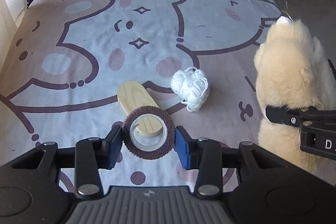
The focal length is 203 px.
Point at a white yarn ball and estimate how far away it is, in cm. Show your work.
Pixel: (191, 87)
Endpoints: (179, 70), (204, 102)
Span in pixels = sqrt((204 - 179)**2 + (102 - 70)**2) = 41 px
Actual span ~ 6.6 cm
Depth = focal length * actual span / span in pixels = 203 * 6.6 / 41 = 32.7 cm
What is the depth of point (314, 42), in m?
0.131
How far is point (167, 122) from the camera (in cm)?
14.8
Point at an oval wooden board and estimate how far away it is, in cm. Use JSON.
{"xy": [137, 99], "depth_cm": 30.3}
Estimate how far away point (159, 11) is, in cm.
44.0
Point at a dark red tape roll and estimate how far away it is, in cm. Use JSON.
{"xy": [148, 133], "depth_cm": 14.9}
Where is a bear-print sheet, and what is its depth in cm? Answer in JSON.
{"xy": [95, 37], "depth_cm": 39.0}
